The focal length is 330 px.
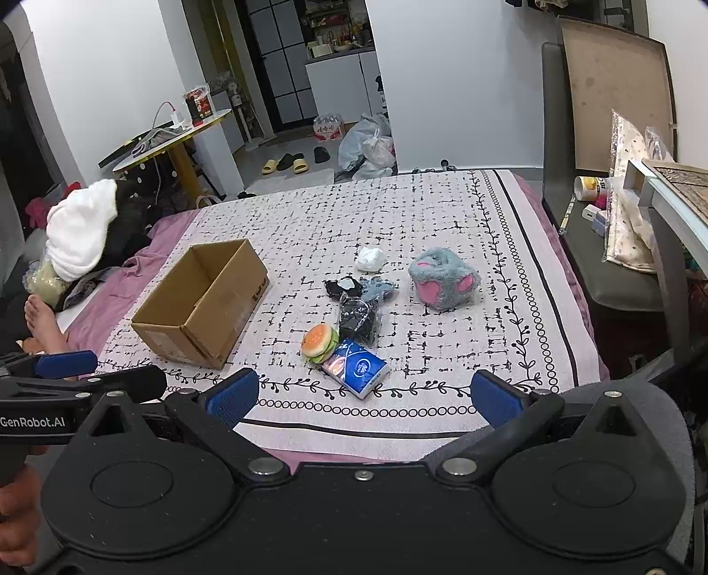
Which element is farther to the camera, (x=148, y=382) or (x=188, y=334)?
(x=188, y=334)

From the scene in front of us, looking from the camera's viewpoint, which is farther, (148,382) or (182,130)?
(182,130)

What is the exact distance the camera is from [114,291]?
2.410ft

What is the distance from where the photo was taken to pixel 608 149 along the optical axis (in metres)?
0.588

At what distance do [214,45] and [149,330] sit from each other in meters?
3.572

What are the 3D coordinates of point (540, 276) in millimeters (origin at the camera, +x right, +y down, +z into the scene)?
(271, -24, 455)

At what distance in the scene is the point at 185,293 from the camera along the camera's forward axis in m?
0.552

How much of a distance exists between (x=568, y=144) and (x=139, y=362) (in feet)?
3.428

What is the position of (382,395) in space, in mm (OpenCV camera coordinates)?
(23, 125, 386)

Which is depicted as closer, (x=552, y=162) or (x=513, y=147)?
(x=552, y=162)

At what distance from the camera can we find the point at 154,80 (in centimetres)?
139.1

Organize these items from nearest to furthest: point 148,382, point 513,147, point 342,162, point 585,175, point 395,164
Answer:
point 148,382 < point 585,175 < point 513,147 < point 395,164 < point 342,162

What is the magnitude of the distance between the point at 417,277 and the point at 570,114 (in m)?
0.616

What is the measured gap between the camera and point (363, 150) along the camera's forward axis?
5.778 feet

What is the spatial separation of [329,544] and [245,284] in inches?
19.83

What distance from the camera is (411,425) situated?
0.351 metres

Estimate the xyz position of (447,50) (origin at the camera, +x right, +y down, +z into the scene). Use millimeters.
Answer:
(396, -1150, 1226)

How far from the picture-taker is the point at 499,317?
427mm

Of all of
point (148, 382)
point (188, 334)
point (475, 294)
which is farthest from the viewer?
point (475, 294)

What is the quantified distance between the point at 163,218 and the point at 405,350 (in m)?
1.031

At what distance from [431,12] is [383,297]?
1.461m

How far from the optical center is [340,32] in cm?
237.7

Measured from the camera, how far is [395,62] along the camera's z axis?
51.94 inches
